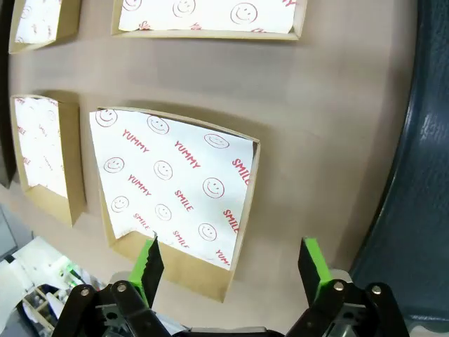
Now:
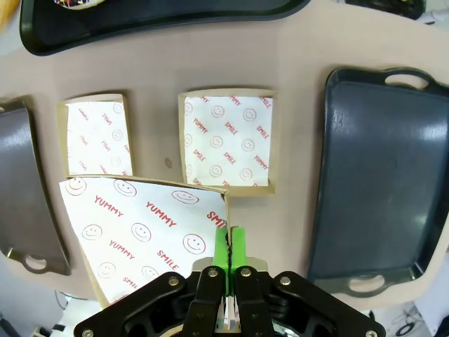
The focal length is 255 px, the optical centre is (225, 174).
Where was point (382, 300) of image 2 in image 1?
out of view
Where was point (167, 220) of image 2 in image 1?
moved
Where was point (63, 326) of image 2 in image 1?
[13, 258]
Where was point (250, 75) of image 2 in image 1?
out of view
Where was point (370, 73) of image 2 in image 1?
out of view
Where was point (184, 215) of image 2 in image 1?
moved
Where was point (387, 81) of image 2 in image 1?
out of view
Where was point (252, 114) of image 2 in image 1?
out of view
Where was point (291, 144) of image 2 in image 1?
out of view
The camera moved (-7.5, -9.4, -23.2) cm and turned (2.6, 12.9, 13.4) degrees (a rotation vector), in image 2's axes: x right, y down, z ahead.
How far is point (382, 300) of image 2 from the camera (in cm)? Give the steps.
Match in image 1: out of view, so can't triangulate
Depth ≈ 45.8 cm
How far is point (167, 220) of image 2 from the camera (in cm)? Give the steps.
Match in image 1: it moved, so can't triangulate
Depth ≈ 15.5 cm
